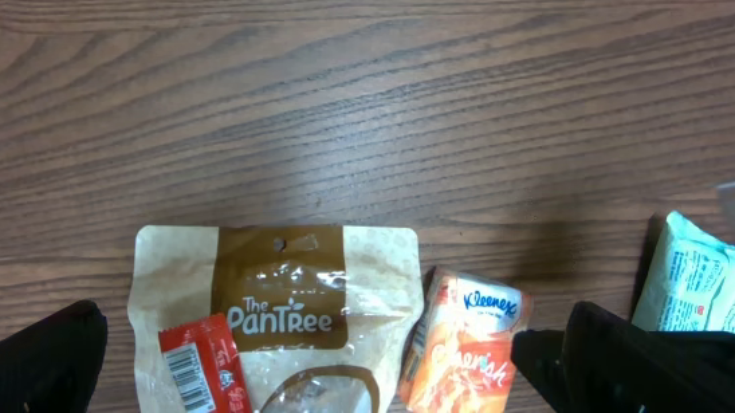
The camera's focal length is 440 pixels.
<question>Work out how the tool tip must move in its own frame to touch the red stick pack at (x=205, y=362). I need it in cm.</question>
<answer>5.8 centimetres to the left; 9.8 centimetres down; 7.3 centimetres forward</answer>
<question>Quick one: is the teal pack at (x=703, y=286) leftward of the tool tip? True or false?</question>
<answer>false</answer>
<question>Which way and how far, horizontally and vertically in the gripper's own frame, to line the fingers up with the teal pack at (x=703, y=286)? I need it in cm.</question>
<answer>21.1 centimetres to the right; 9.2 centimetres down</answer>
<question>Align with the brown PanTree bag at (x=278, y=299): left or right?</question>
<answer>left</answer>
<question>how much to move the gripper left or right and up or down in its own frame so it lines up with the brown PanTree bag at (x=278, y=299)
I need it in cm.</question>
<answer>2.6 centimetres to the left; 8.6 centimetres down</answer>
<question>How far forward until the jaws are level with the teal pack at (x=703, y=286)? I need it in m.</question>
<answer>0.120 metres</answer>
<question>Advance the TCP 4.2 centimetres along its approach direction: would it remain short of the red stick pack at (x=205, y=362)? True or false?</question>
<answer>true</answer>
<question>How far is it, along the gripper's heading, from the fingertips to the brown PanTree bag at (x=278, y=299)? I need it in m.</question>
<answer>0.102 metres</answer>
